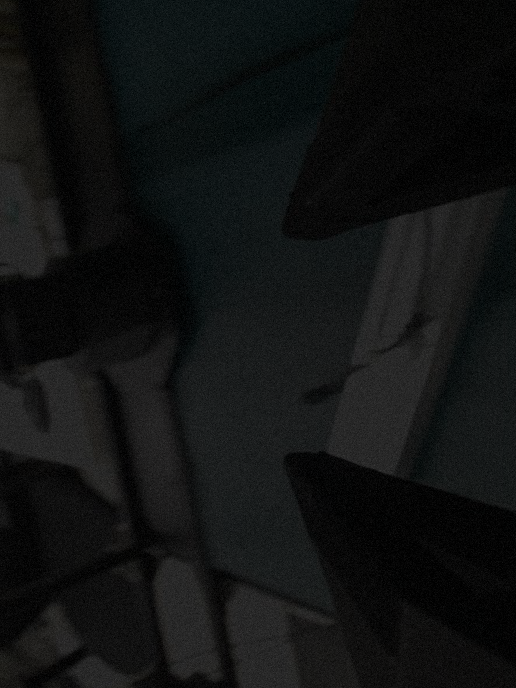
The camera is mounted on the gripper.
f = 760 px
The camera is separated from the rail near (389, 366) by 21 inches.
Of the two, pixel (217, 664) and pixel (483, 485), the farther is pixel (217, 664).
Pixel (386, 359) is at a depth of 21 inches.
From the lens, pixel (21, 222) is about 43 inches away.
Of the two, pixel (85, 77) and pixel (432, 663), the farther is pixel (85, 77).
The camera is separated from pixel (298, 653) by 31 inches.
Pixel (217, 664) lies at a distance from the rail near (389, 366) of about 21 inches.
